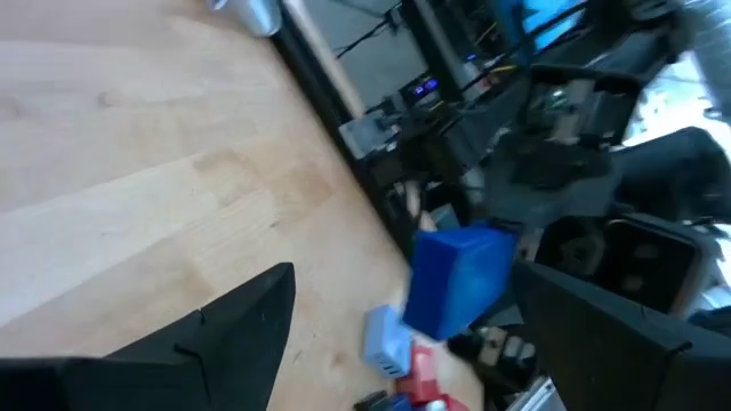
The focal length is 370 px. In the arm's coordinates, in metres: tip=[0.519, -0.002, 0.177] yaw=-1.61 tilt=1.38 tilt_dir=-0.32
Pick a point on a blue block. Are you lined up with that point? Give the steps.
Blue block: pixel (458, 280)
Spot straight below the gripper: below the image
Offset right in the image ≈ 0.015 m
Offset up in the image ≈ 0.003 m
Image right, in the arm's axes = (cos(yaw), sin(yaw)) = (cos(-1.61), sin(-1.61)) = (-0.039, -0.999)
Image up, in the arm's axes = (-sin(yaw), cos(yaw)) = (0.999, -0.039)
Move = offset right * image right + offset up * image up = 0.015 * (-0.039, -0.999) + 0.003 * (0.999, -0.039) = (0.002, -0.015) m
Goal = tip + move = (0.519, -0.002) + (0.002, -0.015) = (0.521, -0.017) m
Distance to move = sqrt(0.002^2 + (-0.015)^2) = 0.015 m
Lined up (within 0.02 m)? 0.015 < 0.02, so yes
